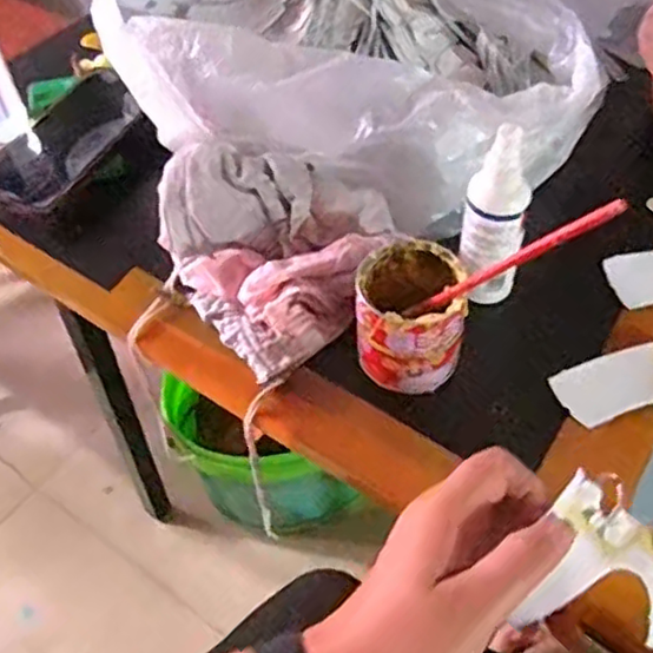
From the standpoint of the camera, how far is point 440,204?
0.532 metres

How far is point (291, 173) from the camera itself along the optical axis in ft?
1.592

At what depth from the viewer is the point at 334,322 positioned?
484mm

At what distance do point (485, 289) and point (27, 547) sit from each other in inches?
37.23

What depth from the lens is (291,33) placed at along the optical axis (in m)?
0.539

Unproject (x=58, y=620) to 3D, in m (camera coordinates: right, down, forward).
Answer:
(-0.380, 0.416, 1.112)

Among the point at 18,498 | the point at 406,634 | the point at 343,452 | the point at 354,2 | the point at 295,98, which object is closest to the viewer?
the point at 406,634

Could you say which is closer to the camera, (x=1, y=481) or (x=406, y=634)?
(x=406, y=634)

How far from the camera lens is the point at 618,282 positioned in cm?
49.6

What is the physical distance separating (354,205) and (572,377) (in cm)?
17.7

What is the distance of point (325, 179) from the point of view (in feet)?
1.606

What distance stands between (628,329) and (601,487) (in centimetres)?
15.1

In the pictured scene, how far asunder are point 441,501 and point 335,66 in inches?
11.82

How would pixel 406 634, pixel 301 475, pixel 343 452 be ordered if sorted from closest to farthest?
1. pixel 406 634
2. pixel 343 452
3. pixel 301 475

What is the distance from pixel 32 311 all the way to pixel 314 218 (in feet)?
3.687

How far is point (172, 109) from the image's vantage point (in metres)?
0.524

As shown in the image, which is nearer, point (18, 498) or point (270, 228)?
point (270, 228)

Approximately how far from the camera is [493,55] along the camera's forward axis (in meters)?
0.545

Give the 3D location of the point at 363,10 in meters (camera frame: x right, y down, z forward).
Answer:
(0.028, -0.243, 0.564)

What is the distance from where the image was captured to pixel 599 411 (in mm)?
441

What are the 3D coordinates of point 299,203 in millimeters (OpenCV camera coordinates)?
(-17, -80, 483)

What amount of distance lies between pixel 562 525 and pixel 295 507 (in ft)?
2.398

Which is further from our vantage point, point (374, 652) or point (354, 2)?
point (354, 2)
